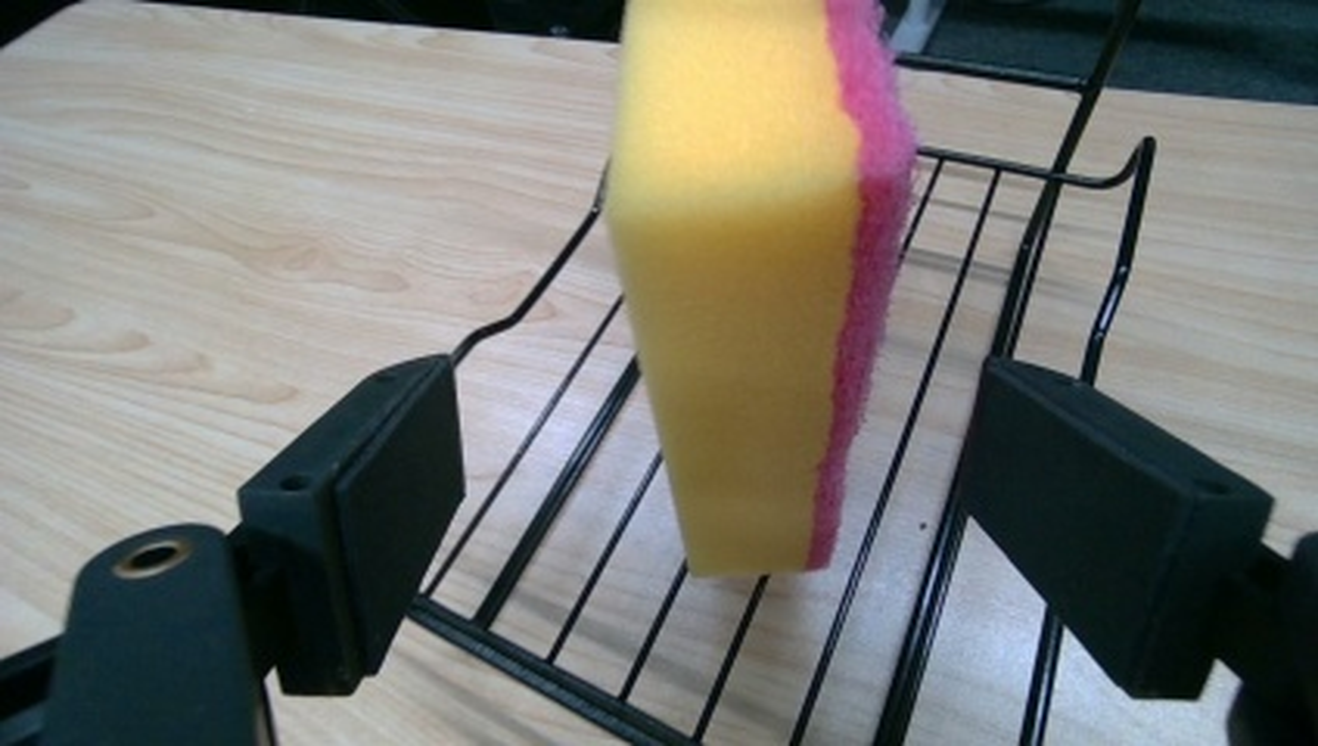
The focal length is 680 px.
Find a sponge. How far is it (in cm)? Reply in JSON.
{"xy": [747, 281], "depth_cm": 7.2}
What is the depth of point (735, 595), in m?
0.182
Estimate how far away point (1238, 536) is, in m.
0.065
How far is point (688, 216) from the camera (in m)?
0.067
